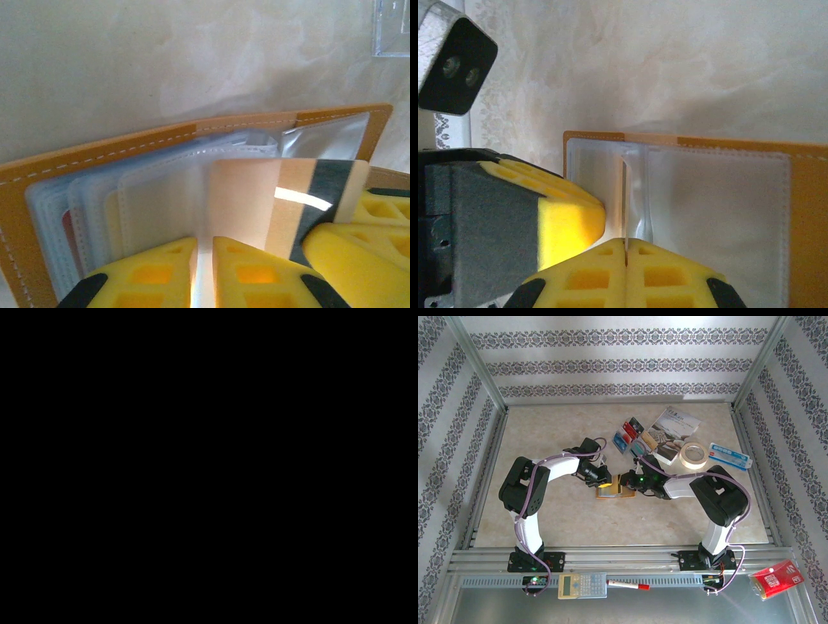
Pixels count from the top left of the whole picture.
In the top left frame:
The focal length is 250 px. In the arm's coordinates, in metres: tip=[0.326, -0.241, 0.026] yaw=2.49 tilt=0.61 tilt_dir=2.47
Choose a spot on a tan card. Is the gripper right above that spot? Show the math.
Tan card: at (288, 192)
Going straight down, the gripper lands at: (202, 248)
Gap right in the image ≈ 0.027 m
Gap up in the image ≈ 0.022 m
Image right, in the arm's axes = (cos(yaw), sin(yaw)) = (cos(2.49), sin(2.49)) = (-0.795, 0.606)
Image up, in the arm's axes = (-sin(yaw), cos(yaw)) = (-0.606, -0.795)
Move = gap right × image right + gap up × image up = 0.027 × (-0.795, 0.606) + 0.022 × (-0.606, -0.795) = (-0.035, -0.001) m
New position = tip + move = (0.326, -0.241) + (-0.035, -0.001) = (0.291, -0.242) m
Length of the move = √((-0.035)² + (-0.001)²) = 0.035 m
Lined up (within 0.02 m)? 0.035 ≥ 0.02, so no
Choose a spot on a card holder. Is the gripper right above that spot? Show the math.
Card holder: at (96, 154)
Going straight down, the gripper lands at: (202, 248)
Gap right in the image ≈ -0.029 m
Gap up in the image ≈ 0.045 m
Image right, in the arm's axes = (cos(yaw), sin(yaw)) = (cos(2.49), sin(2.49)) = (-0.795, 0.606)
Image up, in the arm's axes = (-sin(yaw), cos(yaw)) = (-0.606, -0.795)
Move = gap right × image right + gap up × image up = -0.029 × (-0.795, 0.606) + 0.045 × (-0.606, -0.795) = (-0.004, -0.053) m
New position = tip + move = (0.326, -0.241) + (-0.004, -0.053) = (0.322, -0.294) m
Length of the move = √((-0.004)² + (-0.053)²) = 0.053 m
Lined up (within 0.02 m)? 0.053 ≥ 0.02, so no
